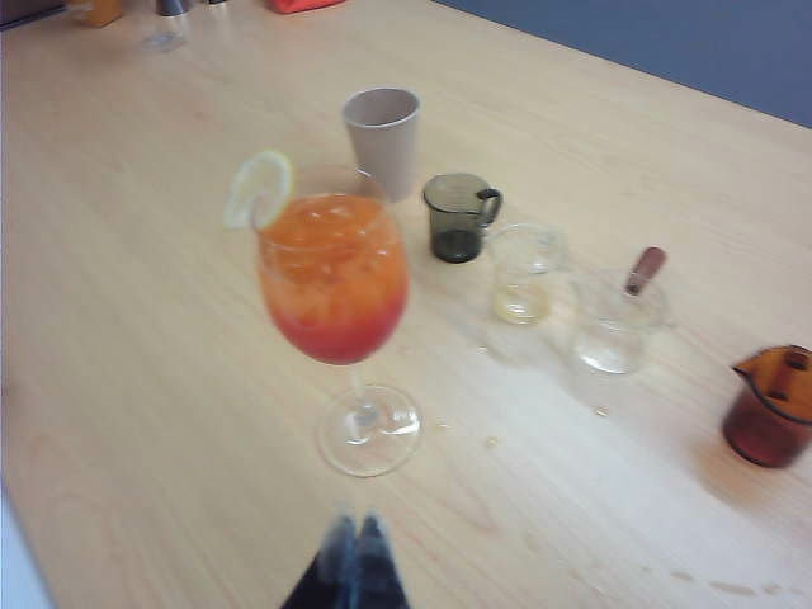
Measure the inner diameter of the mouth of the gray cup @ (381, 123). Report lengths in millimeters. 67
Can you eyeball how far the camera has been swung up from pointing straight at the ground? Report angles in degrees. 43
